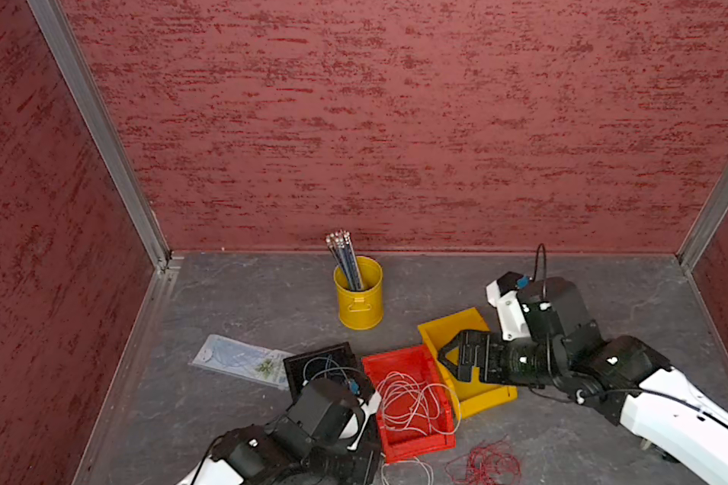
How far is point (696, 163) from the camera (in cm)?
109.0
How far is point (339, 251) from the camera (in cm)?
102.0
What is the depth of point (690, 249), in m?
1.226
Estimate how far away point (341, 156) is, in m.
1.075
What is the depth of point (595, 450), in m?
0.945
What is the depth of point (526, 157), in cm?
107.3
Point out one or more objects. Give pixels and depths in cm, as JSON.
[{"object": "bundle of metal rods", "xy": [340, 242], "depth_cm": 100.8}, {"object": "red cable tangle", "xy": [486, 476], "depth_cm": 92.0}, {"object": "yellow metal cup", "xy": [357, 311], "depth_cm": 106.1}]
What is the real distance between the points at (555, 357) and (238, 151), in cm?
75.3
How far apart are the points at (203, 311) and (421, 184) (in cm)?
51.8
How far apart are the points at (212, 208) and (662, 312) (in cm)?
97.2
